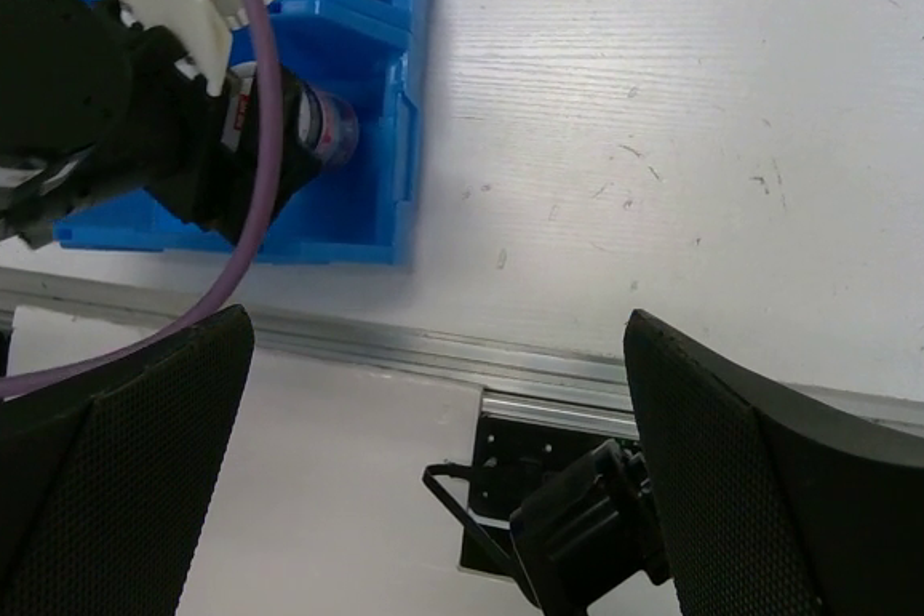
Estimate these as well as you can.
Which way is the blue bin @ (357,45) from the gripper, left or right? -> left
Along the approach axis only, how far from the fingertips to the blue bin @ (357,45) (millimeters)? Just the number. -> 273
